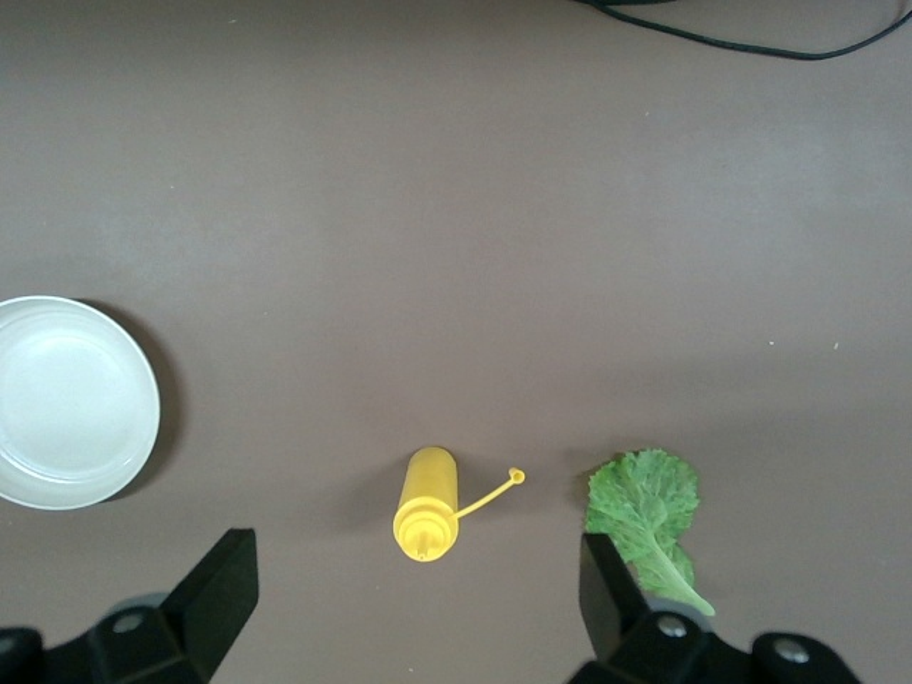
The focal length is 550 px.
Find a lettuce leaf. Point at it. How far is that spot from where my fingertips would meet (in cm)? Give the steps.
Where the fingertips would meet: pixel (423, 545), depth ≈ 16.4 cm
Lettuce leaf: pixel (649, 513), depth ≈ 52.4 cm
Forward = object depth - fingertip depth = 52.4 - 16.4 = 36.0 cm
Right of the fingertips ≈ 19.2 cm
Down from the fingertips ≈ 10.2 cm
Distance = √(forward² + right² + down²) = √(36.0² + 19.2² + 10.2²) = 42.1 cm
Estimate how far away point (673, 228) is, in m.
0.52
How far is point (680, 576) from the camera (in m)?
0.52
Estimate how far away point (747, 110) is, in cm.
50.7
